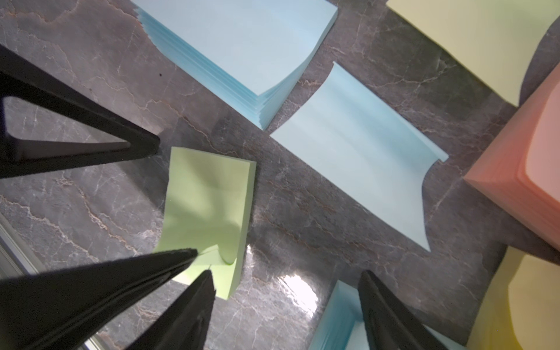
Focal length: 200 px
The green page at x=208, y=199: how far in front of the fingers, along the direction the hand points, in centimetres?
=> The green page at x=208, y=199: 3.6 centimetres.
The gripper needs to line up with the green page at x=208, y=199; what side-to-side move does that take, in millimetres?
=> My estimate is 47 millimetres left.
